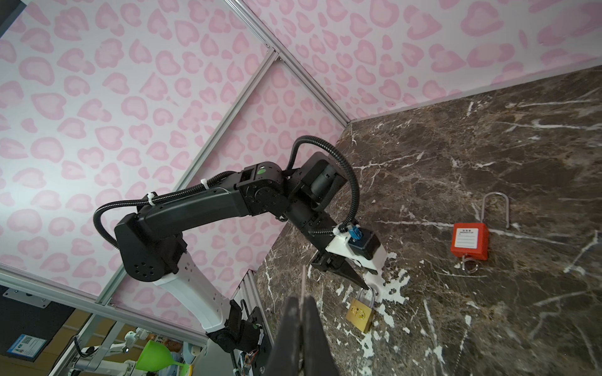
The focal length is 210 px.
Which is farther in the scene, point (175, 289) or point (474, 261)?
point (175, 289)

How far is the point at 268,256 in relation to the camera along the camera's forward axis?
815 millimetres

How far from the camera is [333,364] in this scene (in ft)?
0.20

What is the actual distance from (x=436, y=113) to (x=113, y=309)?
1118 millimetres

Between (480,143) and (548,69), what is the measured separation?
0.17 meters

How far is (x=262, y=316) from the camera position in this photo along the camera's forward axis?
63.2 cm

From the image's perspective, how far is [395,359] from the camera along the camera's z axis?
31.5 centimetres

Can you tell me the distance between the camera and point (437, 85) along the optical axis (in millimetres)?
545

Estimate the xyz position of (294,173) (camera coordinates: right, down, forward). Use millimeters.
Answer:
(-10, -27, 387)

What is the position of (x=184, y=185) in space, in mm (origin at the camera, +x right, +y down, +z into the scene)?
(-392, -10, 720)

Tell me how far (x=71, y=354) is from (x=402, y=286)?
1069mm

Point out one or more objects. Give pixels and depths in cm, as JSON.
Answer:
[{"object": "red padlock", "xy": [469, 242], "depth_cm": 30.4}, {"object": "key", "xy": [303, 279], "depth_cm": 56.0}]

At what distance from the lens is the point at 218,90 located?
75.5 cm

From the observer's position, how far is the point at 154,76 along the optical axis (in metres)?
0.68

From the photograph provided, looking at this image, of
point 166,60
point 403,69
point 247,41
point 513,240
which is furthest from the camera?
point 247,41

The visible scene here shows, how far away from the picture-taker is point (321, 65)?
75.1cm

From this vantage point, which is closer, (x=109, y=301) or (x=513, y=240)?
(x=513, y=240)

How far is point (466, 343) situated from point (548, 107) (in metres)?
0.36
